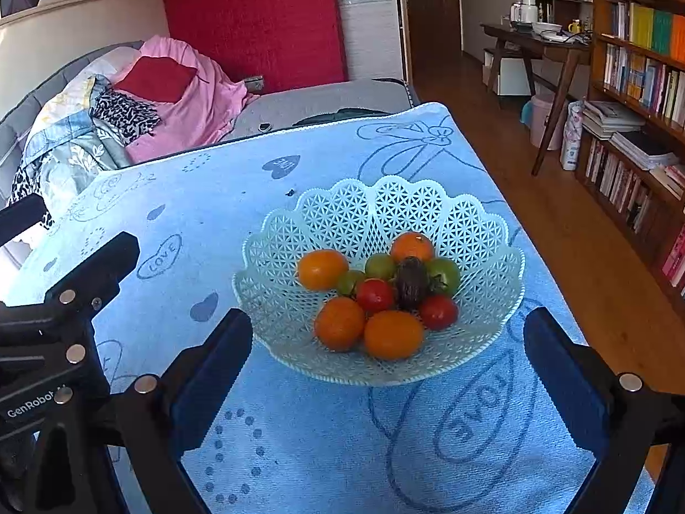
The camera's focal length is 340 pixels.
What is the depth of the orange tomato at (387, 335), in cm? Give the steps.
Actual size ≈ 4.1 cm
Endpoints: (364, 335), (424, 335)
Size in the image = 424 − 364 = 60 px
Distance from the camera = focal length × actual size / size in the image = 340 × 4.1 / 60 = 23.2 cm
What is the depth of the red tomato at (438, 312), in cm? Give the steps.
Actual size ≈ 2.6 cm
Endpoints: (430, 295), (446, 327)
Size in the image = √((446 − 430)² + (327 − 295)²) = 36 px
Distance from the camera = focal length × actual size / size in the image = 340 × 2.6 / 36 = 24.6 cm
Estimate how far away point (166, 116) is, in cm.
131.2
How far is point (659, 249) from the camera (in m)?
1.082
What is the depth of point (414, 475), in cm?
16.1
